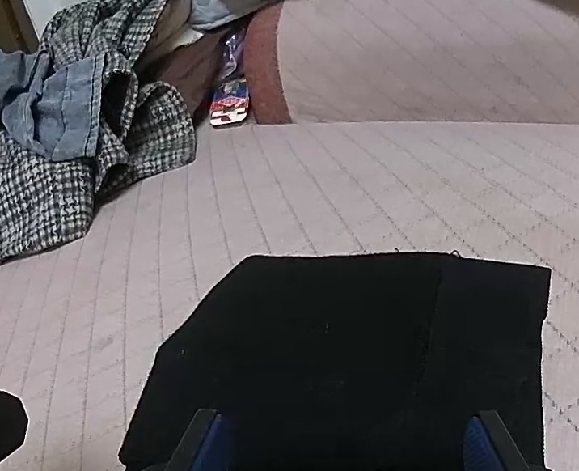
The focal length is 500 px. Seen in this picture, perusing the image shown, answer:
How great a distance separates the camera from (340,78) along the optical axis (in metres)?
0.644

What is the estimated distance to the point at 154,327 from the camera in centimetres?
37.4

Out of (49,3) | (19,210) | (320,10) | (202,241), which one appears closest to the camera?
(202,241)

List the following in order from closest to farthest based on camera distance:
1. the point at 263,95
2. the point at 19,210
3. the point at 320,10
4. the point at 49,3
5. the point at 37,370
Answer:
the point at 37,370 < the point at 19,210 < the point at 320,10 < the point at 263,95 < the point at 49,3

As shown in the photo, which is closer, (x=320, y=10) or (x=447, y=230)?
(x=447, y=230)

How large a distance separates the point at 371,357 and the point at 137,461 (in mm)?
125

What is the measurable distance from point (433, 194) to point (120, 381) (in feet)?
0.969

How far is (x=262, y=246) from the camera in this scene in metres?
0.429

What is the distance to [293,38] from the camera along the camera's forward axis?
26.24 inches

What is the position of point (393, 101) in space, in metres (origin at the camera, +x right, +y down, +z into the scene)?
(0.131, -0.175, 0.619)

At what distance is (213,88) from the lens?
76.6 cm

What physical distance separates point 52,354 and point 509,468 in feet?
1.276

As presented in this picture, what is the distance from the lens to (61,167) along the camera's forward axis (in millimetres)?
576

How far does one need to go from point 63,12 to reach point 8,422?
84.0cm

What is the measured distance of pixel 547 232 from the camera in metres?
0.334

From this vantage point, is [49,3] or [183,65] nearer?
[183,65]

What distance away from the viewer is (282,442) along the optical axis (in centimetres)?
20.3

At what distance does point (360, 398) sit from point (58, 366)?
10.72 inches

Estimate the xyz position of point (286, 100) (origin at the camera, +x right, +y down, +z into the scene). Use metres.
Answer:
(-0.006, -0.196, 0.706)

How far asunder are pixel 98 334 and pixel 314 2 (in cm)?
51.8

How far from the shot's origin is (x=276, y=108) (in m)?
0.722

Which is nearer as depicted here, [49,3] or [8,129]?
[8,129]

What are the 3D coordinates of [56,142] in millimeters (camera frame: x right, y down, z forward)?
(-301, -125, 587)
